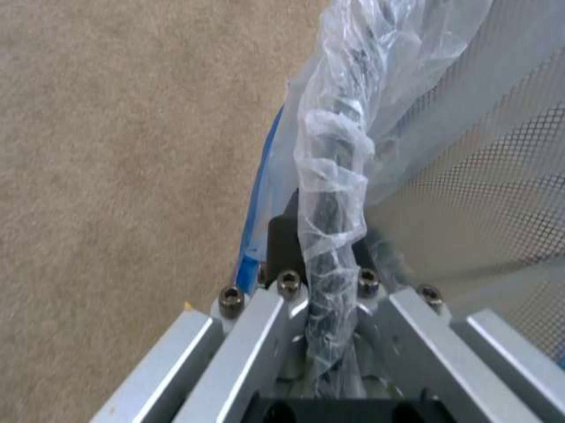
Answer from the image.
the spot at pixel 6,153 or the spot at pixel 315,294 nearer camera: The spot at pixel 315,294
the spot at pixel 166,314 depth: 14.1 inches
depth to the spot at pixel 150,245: 14.6 inches
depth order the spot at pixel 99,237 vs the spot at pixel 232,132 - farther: The spot at pixel 232,132
